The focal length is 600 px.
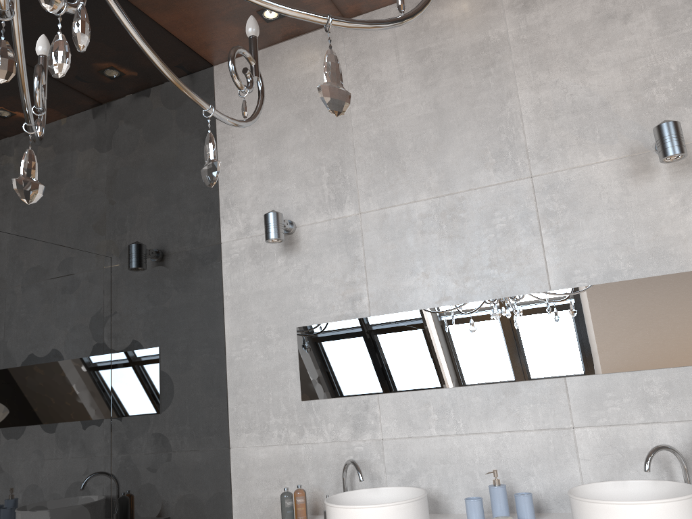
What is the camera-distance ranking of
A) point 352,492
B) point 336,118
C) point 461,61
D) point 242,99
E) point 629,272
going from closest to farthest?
point 629,272
point 352,492
point 461,61
point 336,118
point 242,99

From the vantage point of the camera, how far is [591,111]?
2732 mm

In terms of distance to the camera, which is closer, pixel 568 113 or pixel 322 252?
pixel 568 113

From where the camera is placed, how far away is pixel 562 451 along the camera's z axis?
100.0 inches

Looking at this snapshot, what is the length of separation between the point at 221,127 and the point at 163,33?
0.60 meters

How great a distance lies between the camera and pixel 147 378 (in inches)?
107

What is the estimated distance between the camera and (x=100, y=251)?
2.58 metres

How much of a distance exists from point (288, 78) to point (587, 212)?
1.81 m

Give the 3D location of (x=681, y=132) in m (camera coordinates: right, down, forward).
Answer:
(1.33, -0.51, 2.38)

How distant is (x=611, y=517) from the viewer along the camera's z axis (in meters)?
2.03

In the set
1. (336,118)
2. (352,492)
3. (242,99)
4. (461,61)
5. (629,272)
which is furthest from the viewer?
(242,99)

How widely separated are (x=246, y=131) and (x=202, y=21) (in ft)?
2.06

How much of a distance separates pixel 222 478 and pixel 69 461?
100 centimetres

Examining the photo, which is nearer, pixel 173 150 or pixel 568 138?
pixel 568 138

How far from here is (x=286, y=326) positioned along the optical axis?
125 inches

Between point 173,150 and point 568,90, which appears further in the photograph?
point 173,150

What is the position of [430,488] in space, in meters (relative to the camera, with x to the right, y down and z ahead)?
(0.38, 1.04, 2.73)

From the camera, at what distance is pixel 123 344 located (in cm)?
261

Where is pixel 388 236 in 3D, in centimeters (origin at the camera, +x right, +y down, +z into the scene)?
(21, -11, 303)

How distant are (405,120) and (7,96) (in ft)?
5.90

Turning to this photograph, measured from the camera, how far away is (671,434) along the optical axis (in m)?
2.39

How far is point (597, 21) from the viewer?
2791mm

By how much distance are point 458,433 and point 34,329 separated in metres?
1.82
